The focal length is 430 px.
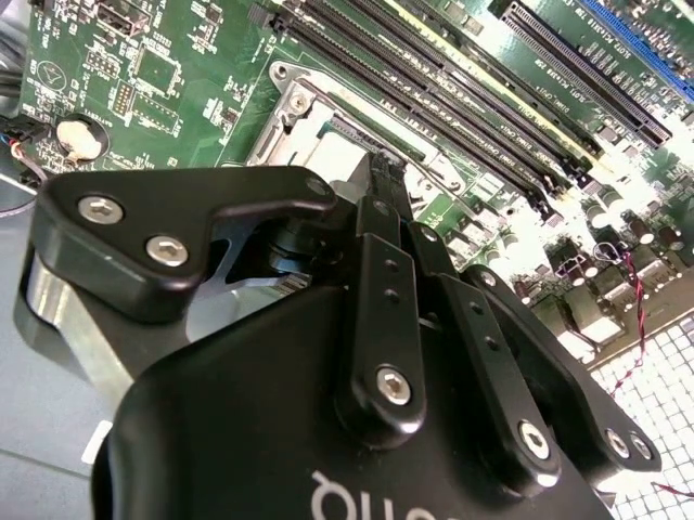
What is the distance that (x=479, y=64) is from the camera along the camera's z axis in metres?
0.17

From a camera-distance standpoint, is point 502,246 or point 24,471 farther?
point 502,246

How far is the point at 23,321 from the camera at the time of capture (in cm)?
8.3

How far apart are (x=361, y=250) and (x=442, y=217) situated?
0.13 metres

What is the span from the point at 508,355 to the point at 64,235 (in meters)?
0.09

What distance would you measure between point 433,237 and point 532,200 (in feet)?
0.30

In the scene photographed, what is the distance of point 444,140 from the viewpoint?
194 mm

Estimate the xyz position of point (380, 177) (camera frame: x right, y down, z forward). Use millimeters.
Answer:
(13, -29, 154)

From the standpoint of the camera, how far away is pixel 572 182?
19.0 cm

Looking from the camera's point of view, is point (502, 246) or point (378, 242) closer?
point (378, 242)

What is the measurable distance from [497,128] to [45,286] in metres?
0.18

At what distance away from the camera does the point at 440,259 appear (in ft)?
0.41

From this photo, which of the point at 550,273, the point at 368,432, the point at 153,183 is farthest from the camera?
the point at 550,273

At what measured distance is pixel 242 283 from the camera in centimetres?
11.0

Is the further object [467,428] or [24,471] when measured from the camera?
[24,471]

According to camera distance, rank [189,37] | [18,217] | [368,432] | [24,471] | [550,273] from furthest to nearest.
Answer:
[550,273], [18,217], [189,37], [24,471], [368,432]

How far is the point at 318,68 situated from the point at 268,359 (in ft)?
0.47

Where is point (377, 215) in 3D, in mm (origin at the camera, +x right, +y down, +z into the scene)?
(10, -12, 124)

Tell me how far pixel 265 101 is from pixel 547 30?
116 mm

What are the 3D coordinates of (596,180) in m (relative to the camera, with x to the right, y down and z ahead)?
(0.108, -0.033, 0.182)

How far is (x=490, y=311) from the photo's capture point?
10.4cm

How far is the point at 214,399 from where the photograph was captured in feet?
0.20

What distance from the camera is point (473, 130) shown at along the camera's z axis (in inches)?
7.41
